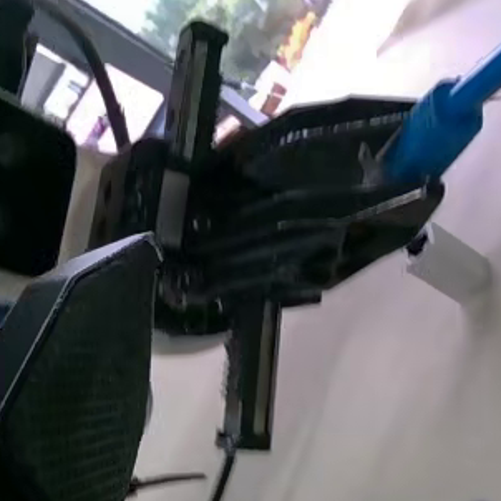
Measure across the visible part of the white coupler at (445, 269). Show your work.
Actual span ≈ 2.2 cm
Endpoints: (433, 287), (463, 244)
Apparent span = √((463 − 433)² + (287 − 244)²) = 52 px
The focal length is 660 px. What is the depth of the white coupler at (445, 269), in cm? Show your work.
Depth = focal length × actual span ÷ apparent span = 660 × 2.2 ÷ 52 = 27.9 cm
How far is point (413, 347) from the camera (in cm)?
28.6
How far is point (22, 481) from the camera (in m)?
0.06
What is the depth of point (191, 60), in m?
0.19
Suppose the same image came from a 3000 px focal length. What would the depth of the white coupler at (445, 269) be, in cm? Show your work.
Depth = focal length × actual span ÷ apparent span = 3000 × 2.2 ÷ 52 = 126.9 cm
